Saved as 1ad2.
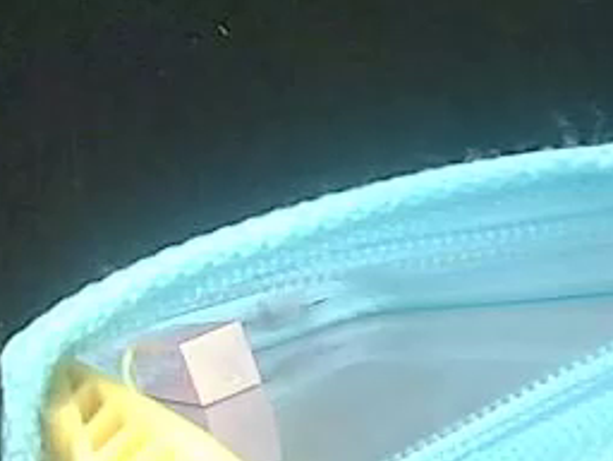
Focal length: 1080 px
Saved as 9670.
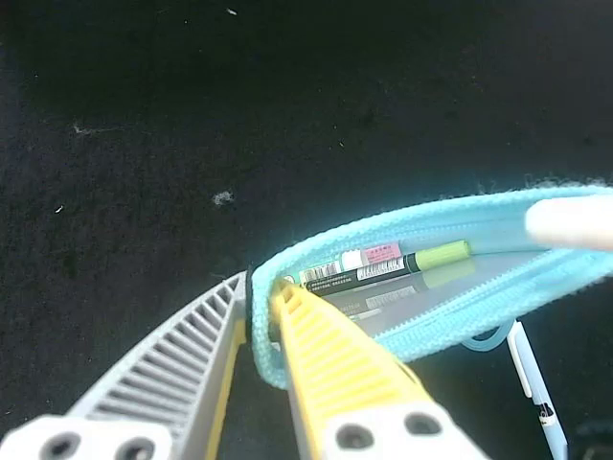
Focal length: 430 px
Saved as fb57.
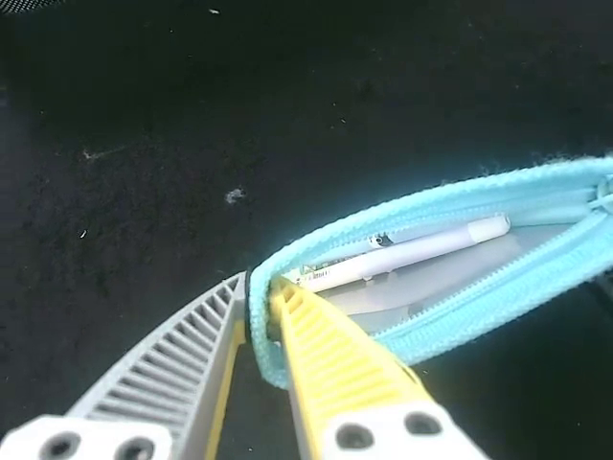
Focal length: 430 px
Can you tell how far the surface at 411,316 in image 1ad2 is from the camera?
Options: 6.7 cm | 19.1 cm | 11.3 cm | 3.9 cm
19.1 cm
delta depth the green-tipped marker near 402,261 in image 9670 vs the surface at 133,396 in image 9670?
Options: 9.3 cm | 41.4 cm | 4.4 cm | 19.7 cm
9.3 cm
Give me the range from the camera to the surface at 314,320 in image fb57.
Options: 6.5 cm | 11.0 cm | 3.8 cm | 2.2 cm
11.0 cm
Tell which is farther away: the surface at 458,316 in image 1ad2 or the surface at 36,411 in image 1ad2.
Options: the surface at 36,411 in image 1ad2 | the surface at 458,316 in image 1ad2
the surface at 458,316 in image 1ad2
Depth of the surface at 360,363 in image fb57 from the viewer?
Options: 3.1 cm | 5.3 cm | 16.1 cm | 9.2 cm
9.2 cm
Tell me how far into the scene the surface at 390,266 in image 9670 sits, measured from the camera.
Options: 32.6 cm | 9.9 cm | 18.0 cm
18.0 cm
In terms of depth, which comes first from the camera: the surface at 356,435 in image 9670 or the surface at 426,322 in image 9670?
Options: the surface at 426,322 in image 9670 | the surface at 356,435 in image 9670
the surface at 356,435 in image 9670
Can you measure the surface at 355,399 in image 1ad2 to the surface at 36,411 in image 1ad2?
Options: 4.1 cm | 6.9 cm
6.9 cm
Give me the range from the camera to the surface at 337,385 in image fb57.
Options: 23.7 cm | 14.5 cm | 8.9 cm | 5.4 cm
8.9 cm
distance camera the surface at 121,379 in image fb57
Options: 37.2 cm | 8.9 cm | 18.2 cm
8.9 cm
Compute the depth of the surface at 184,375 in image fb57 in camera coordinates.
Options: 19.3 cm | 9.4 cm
9.4 cm
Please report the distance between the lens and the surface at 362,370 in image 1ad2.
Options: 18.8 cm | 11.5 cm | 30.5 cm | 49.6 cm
18.8 cm
